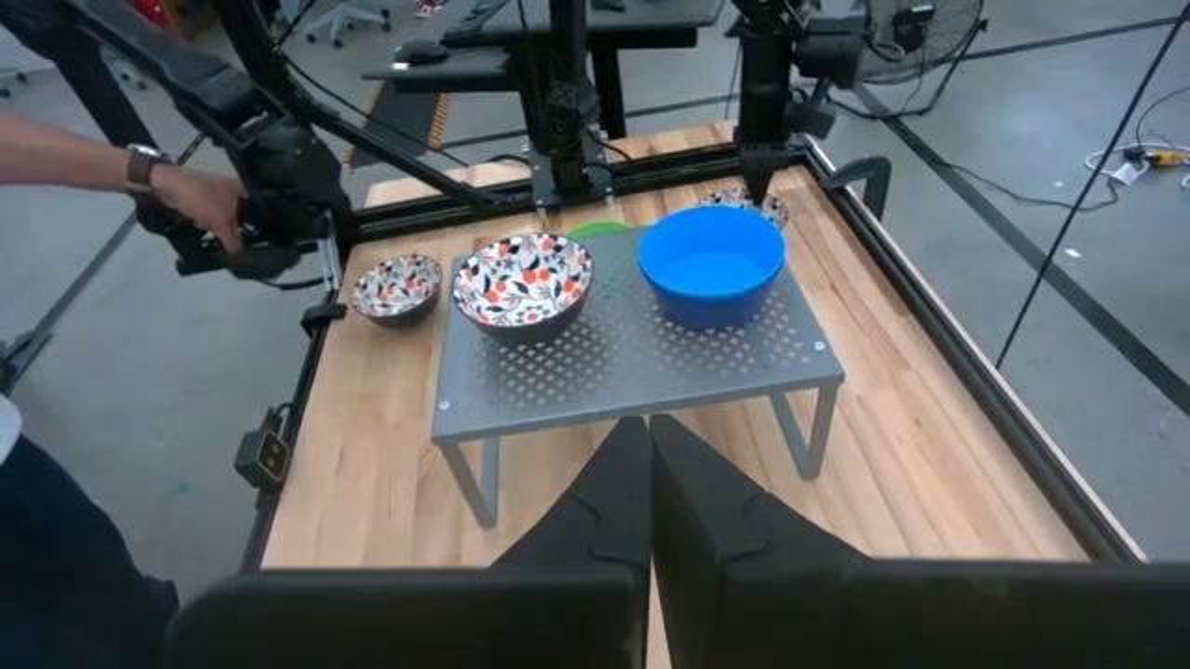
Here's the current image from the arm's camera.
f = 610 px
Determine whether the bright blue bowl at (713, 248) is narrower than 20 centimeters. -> Yes
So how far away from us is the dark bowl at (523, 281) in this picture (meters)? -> 0.540
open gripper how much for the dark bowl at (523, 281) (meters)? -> 0.115
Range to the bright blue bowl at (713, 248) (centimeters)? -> 54.2
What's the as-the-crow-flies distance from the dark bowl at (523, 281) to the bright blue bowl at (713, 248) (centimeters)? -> 17.3
